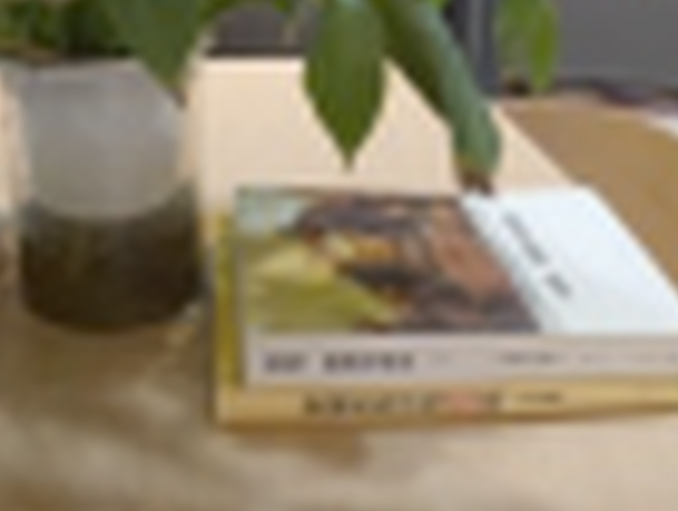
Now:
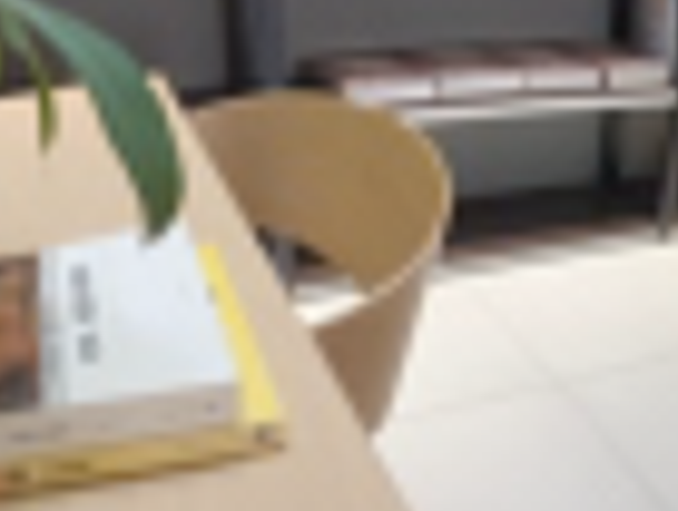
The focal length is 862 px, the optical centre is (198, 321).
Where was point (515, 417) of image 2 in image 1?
out of view
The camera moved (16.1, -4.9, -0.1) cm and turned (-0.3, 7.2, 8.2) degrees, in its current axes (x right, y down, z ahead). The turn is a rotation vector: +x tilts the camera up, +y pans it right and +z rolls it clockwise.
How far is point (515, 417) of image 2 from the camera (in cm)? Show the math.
Match in image 1: out of view, so can't triangulate
Depth ~ 152.5 cm
